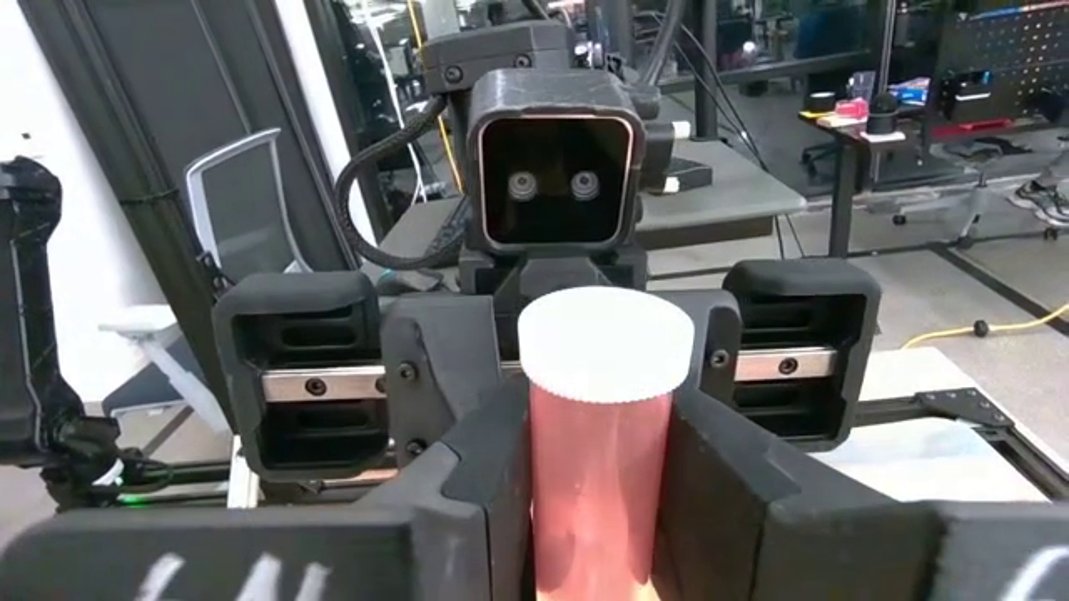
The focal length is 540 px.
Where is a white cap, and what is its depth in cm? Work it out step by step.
Position in the image: (607, 336)
Opposite edges: (520, 344), (692, 344)
Apparent span = 692 - 520 = 172 px
Real span ≈ 2.8 cm
Depth = focal length × real span / apparent span = 540 × 2.8 / 172 = 8.8 cm
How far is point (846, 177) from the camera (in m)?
2.217
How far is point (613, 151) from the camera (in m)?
0.144
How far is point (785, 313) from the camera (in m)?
0.155
